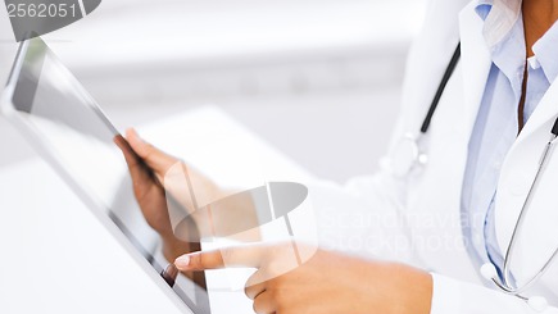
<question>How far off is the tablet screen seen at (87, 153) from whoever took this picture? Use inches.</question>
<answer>31.4 in</answer>
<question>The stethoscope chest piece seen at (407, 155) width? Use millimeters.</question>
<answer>48 mm</answer>
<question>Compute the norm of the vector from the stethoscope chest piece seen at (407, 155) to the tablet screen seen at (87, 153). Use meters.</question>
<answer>0.393 m</answer>
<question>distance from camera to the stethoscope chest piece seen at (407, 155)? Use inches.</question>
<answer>42.1 in</answer>
